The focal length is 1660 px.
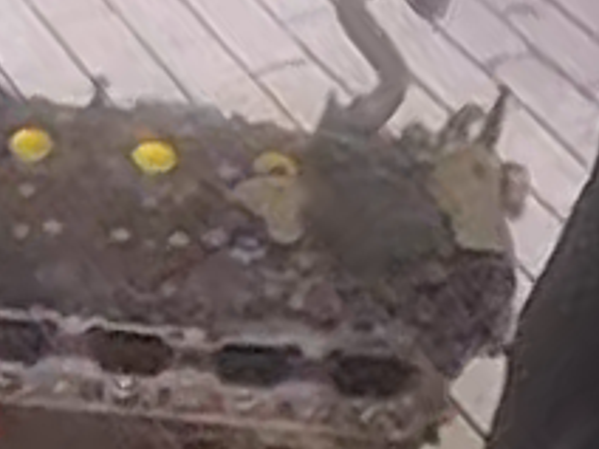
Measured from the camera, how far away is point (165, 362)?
1211mm

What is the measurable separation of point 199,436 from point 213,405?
0.032 meters

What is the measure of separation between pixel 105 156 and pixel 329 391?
23.8cm

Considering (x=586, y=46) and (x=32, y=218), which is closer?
(x=32, y=218)

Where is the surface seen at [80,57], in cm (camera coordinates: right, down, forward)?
(-32.2, -24.5, 243.5)

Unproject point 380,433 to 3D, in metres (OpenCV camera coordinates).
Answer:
(0.060, 0.155, 1.235)

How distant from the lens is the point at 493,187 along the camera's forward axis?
3.935ft

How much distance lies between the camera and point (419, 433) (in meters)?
1.236

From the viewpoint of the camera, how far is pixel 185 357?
1.208m

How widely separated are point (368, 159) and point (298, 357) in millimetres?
154

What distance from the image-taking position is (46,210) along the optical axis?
113.4 cm

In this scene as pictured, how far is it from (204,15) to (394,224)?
139.2cm

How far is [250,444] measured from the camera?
1236mm

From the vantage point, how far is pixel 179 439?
1.255 metres

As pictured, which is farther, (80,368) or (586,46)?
(586,46)

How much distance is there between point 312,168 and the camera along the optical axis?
1.165 m

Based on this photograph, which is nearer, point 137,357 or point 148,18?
point 137,357

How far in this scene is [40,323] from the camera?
46.27 inches

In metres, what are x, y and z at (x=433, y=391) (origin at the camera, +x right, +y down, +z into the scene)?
(0.098, 0.123, 1.231)

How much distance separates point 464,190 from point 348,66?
1.239 metres

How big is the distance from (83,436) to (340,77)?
1.196 m
